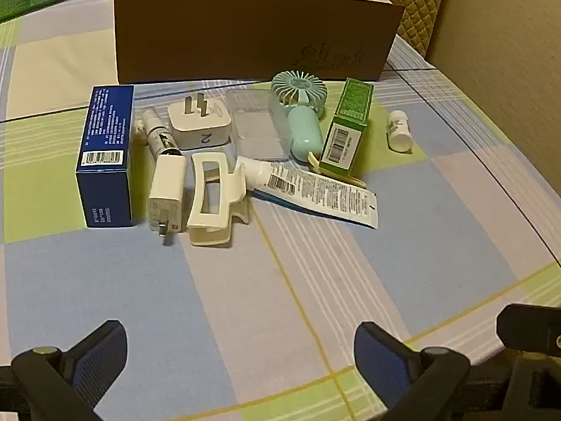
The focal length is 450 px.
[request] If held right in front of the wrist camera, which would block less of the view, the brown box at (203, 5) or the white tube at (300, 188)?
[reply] the white tube
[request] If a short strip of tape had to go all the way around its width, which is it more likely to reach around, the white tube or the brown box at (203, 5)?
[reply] the white tube
